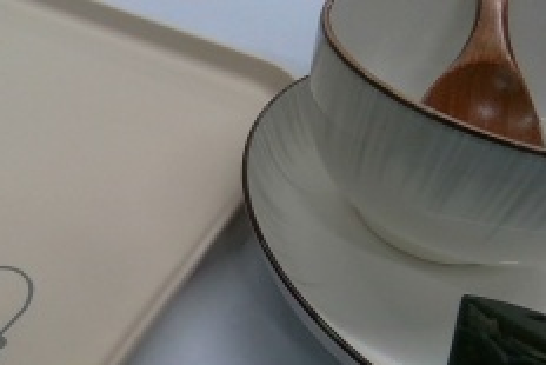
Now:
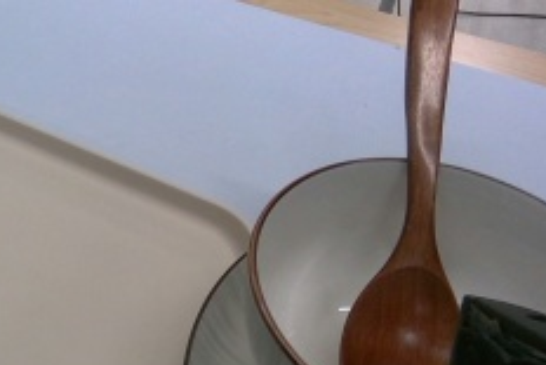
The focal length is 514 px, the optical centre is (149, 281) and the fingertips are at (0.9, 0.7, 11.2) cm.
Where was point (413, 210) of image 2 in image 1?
[484, 6]
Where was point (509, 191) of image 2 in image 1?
out of view
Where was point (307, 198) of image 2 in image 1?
out of view
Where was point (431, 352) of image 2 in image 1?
[506, 123]
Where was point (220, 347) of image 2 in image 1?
[273, 164]
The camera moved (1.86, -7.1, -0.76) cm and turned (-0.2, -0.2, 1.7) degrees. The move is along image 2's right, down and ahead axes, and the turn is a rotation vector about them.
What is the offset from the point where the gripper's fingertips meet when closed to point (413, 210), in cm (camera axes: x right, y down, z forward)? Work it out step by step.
In image 1: (484, 6)
Lens distortion: small
Corrected for the turn = (484, 6) rotated by (0.2, 0.2, -1.7) degrees = (479, -7)
Parallax in y = -7 - 210 = -217 px
Pixels from centre = -7 - 281 = -288 px
Depth = (focal length · move down - pixels from centre · move ahead) / parallax = (514 · (-7.1) - (-288) · (-0.76)) / (-217) = (-3649.4 - 218.88) / (-217) = -3868.28 / (-217) = 17.8 cm
Right of the camera = (x - centre x) · depth / focal length = (413 - 149) · 17.8 / 514 = 9.1 cm
Down from the camera = (y - centre y) · depth / focal length = (210 - 281) · 17.8 / 514 = -2.5 cm
From the fingertips = (right, down, depth) - fingertips = (9.1, -2.5, 17.8) - (0.9, 0.7, 11.2) = (8.2, -3.2, 6.6) cm
Is that point where the fingertips would close? no
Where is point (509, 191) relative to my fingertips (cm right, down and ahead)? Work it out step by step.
In image 1: out of view, so can't triangulate
Depth ≈ 17.6 cm
Right of the camera ≈ 12.5 cm
Down from the camera ≈ -3.1 cm
From the fingertips = (right, down, depth) - fingertips = (12.5, -3.1, 17.6) - (0.9, 0.7, 11.2) = (11.6, -3.8, 6.4) cm
Is that point where the fingertips would close? no
